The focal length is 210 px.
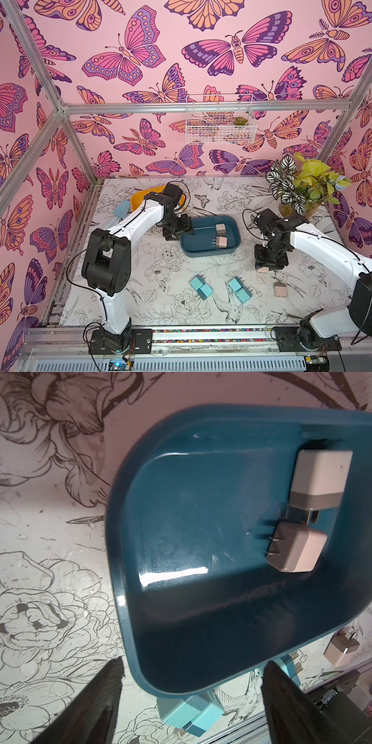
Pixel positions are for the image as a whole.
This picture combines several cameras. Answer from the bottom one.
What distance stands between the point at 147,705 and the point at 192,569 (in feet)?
0.54

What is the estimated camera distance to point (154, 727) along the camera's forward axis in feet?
0.87

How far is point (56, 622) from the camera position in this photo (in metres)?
0.16

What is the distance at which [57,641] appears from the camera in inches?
6.63

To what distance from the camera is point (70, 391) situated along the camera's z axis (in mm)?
113

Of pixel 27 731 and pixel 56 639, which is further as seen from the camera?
pixel 27 731

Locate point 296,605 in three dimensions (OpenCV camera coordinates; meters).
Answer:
(0.114, 0.046, 0.210)

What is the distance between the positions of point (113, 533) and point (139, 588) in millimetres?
93

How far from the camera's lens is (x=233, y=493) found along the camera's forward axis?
0.17m

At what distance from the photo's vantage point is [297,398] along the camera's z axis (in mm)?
159

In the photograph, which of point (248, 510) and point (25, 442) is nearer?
point (25, 442)

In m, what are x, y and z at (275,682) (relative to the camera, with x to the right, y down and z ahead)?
(0.034, 0.044, 0.078)

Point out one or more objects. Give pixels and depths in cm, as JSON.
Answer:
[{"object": "dark teal storage box", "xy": [119, 552], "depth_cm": 8.7}]

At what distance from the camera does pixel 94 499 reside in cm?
13.8

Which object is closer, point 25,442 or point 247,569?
point 25,442

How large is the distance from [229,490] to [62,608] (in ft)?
0.50

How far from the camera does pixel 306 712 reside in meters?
0.06

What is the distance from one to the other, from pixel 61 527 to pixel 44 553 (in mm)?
20
